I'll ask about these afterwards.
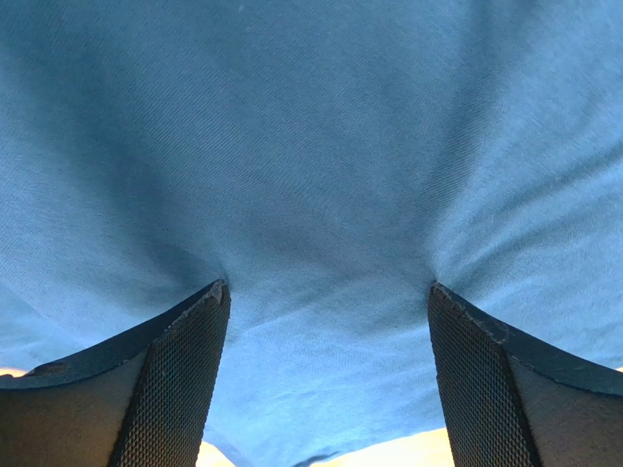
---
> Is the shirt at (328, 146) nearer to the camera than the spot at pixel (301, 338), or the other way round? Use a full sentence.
Of the shirt at (328, 146) and the spot at pixel (301, 338), the one nearer the lens is the shirt at (328, 146).
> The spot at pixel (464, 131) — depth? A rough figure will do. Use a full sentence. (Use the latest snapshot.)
Relative to the camera, the spot at pixel (464, 131) sits at a depth of 105 mm.
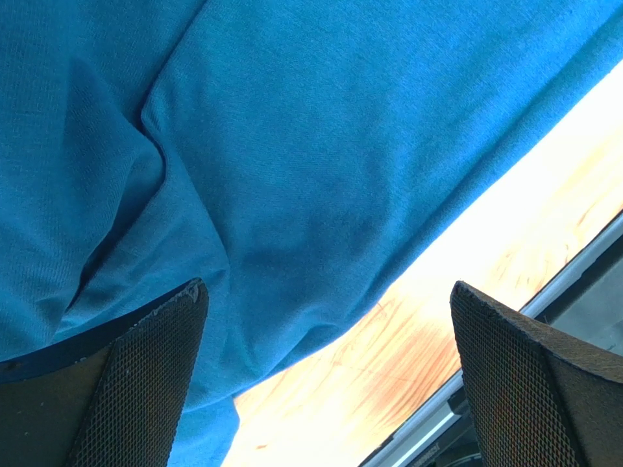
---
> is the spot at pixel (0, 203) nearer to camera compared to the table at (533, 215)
yes
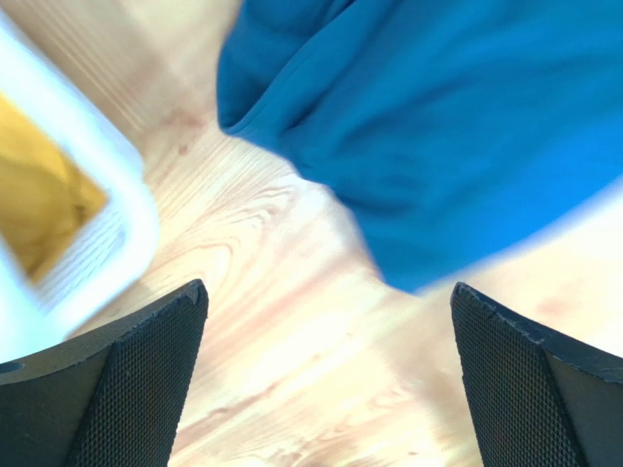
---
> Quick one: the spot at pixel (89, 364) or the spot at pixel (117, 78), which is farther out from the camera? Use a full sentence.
Depth comparison of the spot at pixel (117, 78) and the spot at pixel (89, 364): the farther is the spot at pixel (117, 78).
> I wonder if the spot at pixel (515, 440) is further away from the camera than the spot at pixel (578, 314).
no
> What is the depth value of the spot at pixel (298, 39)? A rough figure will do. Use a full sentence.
From the viewpoint of this photo, the spot at pixel (298, 39) is 243 mm away.
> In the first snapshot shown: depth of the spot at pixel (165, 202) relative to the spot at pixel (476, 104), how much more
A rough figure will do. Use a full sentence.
How much farther the spot at pixel (165, 202) is than the spot at pixel (476, 104) from the camera: 26 mm.
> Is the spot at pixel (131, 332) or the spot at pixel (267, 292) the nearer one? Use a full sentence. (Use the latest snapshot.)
Between the spot at pixel (131, 332) and the spot at pixel (267, 292), the one more in the foreground is the spot at pixel (131, 332).
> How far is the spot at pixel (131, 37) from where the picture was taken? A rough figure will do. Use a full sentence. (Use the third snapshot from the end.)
The z-distance from the camera to the spot at pixel (131, 37) is 95 mm.
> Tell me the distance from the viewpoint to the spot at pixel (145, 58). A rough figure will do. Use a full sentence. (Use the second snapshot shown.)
The distance from the camera to the spot at pixel (145, 58) is 127 mm.
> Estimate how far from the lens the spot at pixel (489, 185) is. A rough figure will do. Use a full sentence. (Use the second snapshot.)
Measured from the camera, the spot at pixel (489, 185) is 174 mm away.
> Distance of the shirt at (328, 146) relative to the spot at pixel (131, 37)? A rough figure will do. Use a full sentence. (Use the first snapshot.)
A straight line from the spot at pixel (131, 37) to the shirt at (328, 146) would be 52 mm long.
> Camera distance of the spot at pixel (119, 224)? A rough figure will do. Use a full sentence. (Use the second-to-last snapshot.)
The camera is separated from the spot at pixel (119, 224) by 159 mm.
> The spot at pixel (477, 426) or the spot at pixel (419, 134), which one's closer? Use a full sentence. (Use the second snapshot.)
Comparing how far the spot at pixel (419, 134) and the spot at pixel (477, 426) are from the camera, the nearer is the spot at pixel (477, 426).
